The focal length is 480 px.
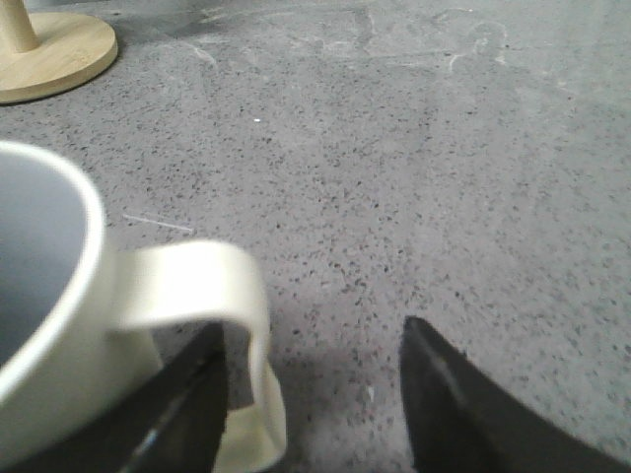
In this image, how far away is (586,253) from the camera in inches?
8.04

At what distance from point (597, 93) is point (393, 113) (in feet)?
0.42

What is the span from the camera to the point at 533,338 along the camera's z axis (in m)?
0.17

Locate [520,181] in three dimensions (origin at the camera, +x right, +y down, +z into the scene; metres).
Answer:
(0.102, -0.021, 0.241)

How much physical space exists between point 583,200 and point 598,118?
80 millimetres

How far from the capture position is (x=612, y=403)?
156 millimetres

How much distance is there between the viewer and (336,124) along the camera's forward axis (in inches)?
11.23

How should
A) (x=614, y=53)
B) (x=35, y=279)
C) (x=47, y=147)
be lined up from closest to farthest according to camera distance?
(x=35, y=279)
(x=47, y=147)
(x=614, y=53)

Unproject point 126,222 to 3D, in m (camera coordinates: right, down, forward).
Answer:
(-0.087, -0.001, 0.227)

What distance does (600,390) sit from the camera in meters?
0.16

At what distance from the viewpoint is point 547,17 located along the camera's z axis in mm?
392

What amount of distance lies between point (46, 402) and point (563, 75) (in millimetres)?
343

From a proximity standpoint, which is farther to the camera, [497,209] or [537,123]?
[537,123]

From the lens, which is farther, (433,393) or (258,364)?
(258,364)

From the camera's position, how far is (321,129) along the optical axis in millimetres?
281

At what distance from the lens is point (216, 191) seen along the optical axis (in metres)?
0.24

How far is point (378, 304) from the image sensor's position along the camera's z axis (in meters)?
0.19

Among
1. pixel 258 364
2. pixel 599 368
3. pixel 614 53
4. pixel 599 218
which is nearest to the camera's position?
pixel 258 364

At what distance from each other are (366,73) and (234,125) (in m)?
0.10

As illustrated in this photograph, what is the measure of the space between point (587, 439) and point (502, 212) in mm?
104

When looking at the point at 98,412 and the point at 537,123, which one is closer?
the point at 98,412

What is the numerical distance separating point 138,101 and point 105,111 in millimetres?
21

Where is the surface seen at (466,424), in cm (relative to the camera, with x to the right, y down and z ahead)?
(2.3, 3.0, 7.3)
